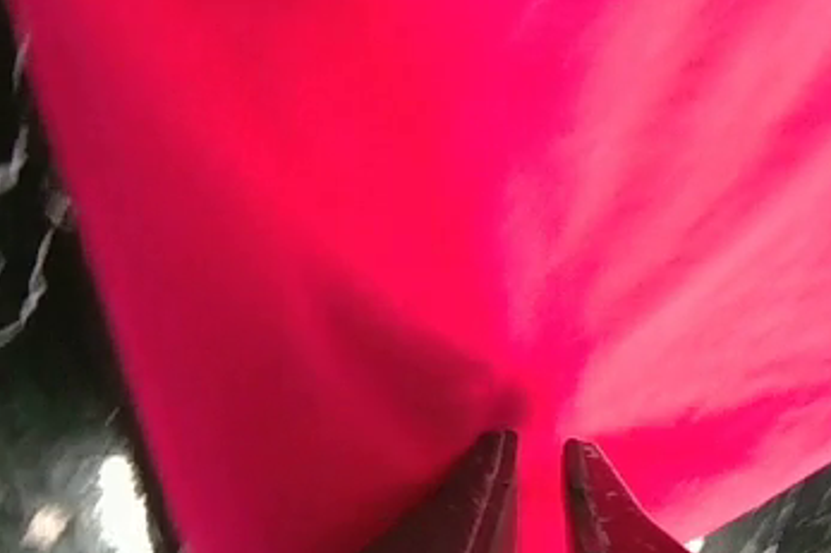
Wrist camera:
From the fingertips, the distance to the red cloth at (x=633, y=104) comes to 6 cm.
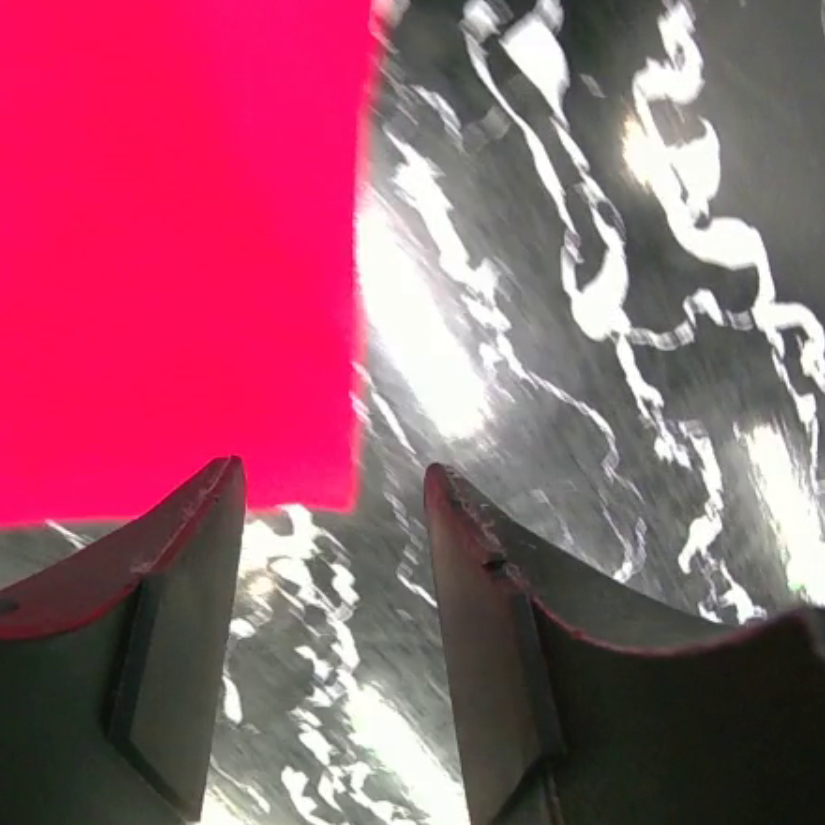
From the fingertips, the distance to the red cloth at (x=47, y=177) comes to 10 cm.
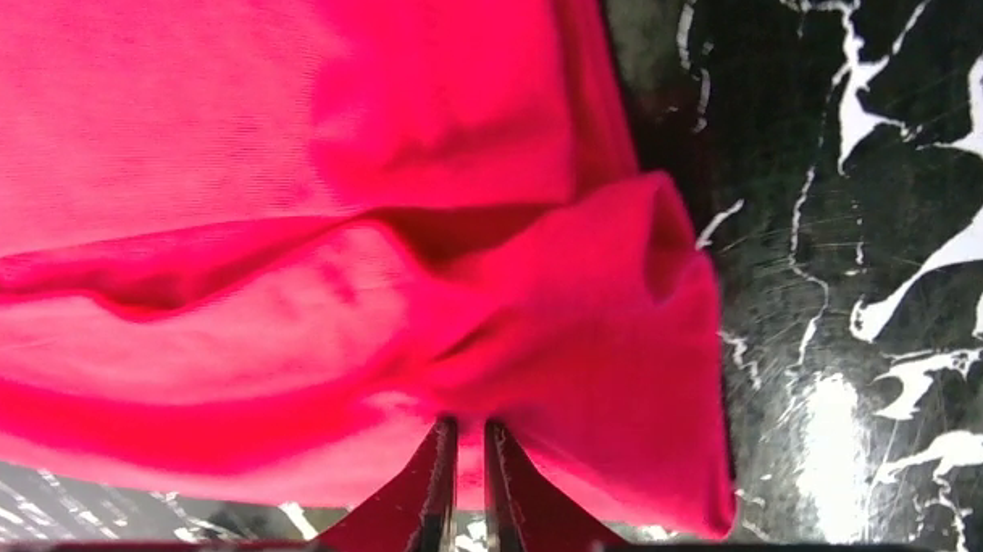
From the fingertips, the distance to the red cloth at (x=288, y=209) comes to 6 cm.
